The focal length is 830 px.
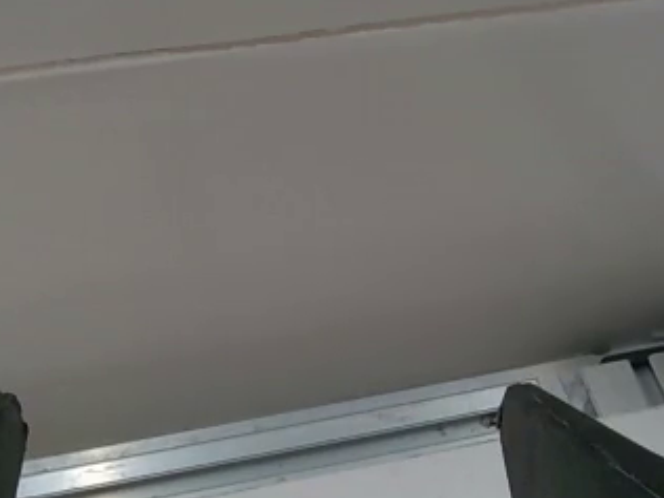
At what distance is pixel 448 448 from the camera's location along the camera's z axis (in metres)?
0.306

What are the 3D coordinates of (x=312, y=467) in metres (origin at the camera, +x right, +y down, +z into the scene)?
(-0.008, 0.080, 0.302)

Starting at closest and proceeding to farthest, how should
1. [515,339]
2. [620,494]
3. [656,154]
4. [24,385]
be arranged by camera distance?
[620,494] < [656,154] < [24,385] < [515,339]

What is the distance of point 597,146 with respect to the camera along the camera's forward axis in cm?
28.8

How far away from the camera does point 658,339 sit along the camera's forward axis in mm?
351

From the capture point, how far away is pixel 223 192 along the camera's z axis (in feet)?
0.867

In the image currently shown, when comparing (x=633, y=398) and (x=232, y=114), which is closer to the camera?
(x=232, y=114)

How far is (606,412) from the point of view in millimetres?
318

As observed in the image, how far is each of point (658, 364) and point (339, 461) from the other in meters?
0.135

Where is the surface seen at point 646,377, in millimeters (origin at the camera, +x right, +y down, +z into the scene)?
(125, 51, 335)

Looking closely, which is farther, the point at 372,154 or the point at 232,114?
the point at 372,154

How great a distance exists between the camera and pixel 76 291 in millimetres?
287

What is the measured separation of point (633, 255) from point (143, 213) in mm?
201

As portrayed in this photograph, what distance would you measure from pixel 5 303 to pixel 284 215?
102 mm

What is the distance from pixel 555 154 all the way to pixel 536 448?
176mm

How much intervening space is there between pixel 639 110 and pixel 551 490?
18.8cm

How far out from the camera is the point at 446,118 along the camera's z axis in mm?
261

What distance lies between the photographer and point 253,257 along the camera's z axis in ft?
0.963

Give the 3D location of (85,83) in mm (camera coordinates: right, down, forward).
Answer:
(-65, -44, 219)

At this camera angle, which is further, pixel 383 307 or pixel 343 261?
pixel 383 307

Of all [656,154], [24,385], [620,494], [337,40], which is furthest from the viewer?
[24,385]

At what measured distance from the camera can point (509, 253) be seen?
0.323 meters
